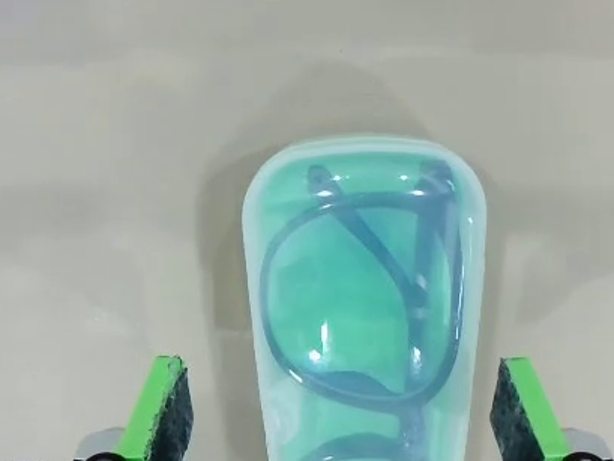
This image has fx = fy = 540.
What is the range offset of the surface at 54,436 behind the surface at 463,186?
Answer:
By about 5.5 cm.
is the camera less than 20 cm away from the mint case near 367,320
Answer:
Yes.
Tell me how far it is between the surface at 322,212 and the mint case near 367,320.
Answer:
Around 3.0 cm.
